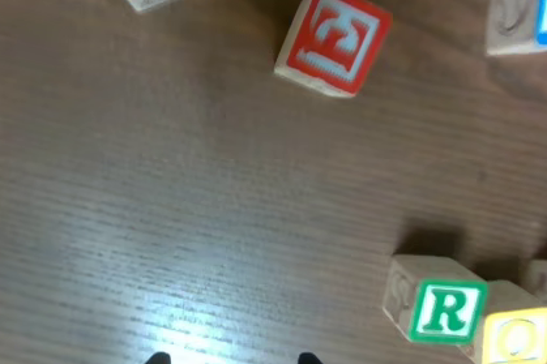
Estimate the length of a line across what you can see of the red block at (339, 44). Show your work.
Physical size ≈ 3.1 cm
Edges: (293, 24), (373, 60)
Apparent size = √((373 − 293)² + (60 − 24)²) = 88 px
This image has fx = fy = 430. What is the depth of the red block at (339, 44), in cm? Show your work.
Distance from the camera = focal length × physical size ÷ apparent size = 430 × 3.1 ÷ 88 = 15.1 cm
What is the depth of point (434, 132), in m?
0.188
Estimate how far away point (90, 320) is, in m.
0.207
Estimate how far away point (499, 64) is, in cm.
18.1
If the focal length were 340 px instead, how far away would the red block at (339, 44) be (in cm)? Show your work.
Distance from the camera = focal length × physical size ÷ apparent size = 340 × 3.1 ÷ 88 = 12.0 cm
